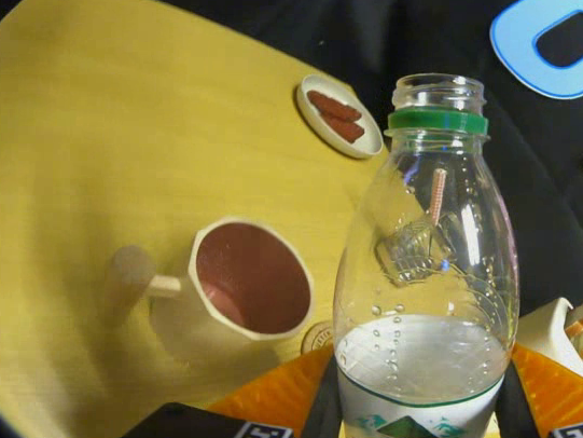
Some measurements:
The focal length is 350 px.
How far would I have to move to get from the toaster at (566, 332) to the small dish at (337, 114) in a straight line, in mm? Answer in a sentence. The 3D distance between the toaster at (566, 332) and the small dish at (337, 114) comes to 575 mm.
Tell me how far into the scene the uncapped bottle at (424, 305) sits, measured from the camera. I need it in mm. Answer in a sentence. The picture puts the uncapped bottle at (424, 305) at a depth of 90 mm.
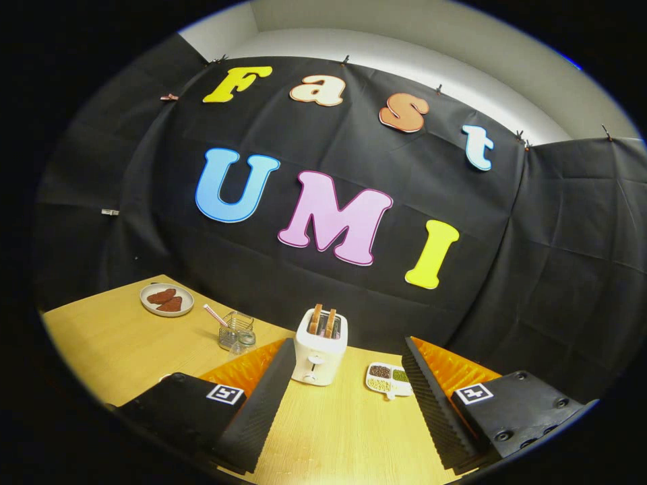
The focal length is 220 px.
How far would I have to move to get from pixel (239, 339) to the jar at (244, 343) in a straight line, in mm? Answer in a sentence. The 3D distance between pixel (239, 339) and the jar at (244, 343) comes to 18 mm.
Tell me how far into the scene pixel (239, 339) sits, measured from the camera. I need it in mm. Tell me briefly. The picture puts pixel (239, 339) at a depth of 518 mm.
